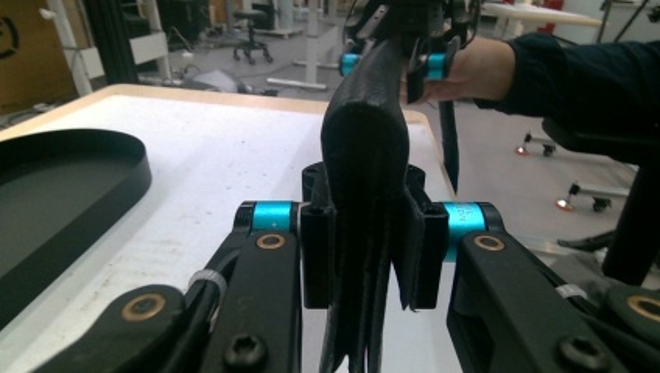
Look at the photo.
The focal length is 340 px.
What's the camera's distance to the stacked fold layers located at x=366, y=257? 8.5cm
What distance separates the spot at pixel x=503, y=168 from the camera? 173.7cm
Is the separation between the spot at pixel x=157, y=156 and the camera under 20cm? No
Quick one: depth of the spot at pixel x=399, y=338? 20.6cm
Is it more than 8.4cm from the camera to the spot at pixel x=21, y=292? Yes
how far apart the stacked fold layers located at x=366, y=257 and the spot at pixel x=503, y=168 188.1cm
